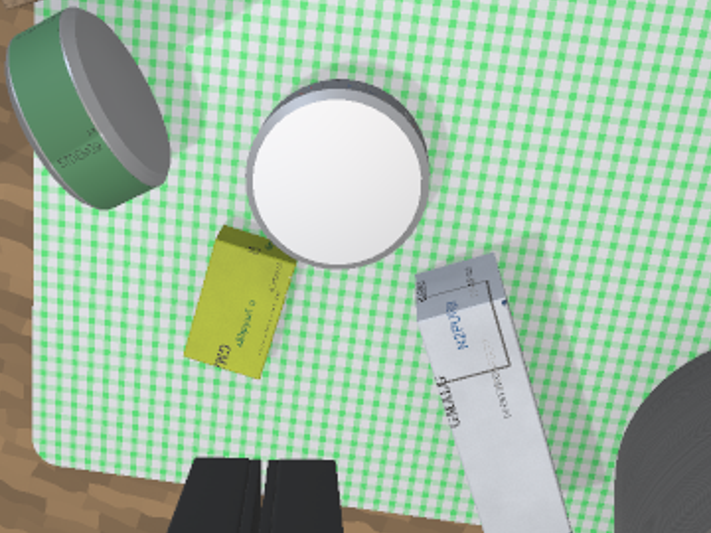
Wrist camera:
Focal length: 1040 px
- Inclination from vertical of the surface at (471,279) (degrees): 0°
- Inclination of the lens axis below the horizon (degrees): 71°
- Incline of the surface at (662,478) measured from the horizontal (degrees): 84°
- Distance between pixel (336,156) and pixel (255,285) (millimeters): 78 millimeters
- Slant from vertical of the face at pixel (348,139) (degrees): 90°
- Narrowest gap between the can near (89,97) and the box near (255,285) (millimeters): 39 millimeters
